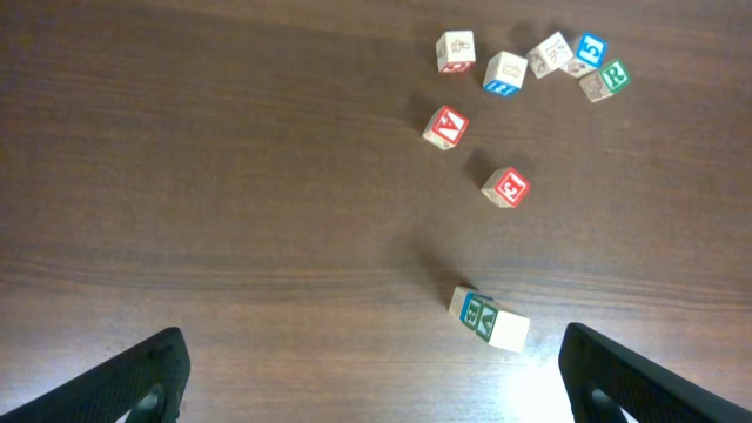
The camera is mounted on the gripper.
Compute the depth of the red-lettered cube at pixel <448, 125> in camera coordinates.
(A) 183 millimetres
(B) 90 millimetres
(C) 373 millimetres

C

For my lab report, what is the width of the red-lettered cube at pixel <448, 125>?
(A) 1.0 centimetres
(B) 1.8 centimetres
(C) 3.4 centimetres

C

